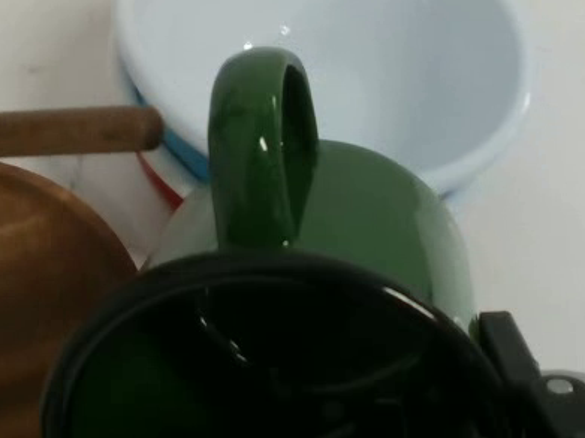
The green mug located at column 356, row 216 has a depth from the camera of 6.6 inches.
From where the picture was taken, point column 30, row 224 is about 11.8 inches away.
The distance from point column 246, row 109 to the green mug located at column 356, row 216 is 1.2 inches.
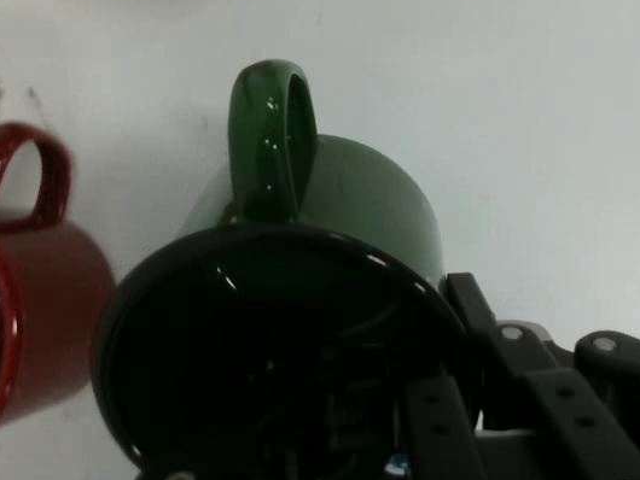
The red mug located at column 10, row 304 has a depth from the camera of 8.7 inches.
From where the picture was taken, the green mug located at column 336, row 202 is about 6.5 inches away.
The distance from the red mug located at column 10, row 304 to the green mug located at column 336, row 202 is 4.5 inches.
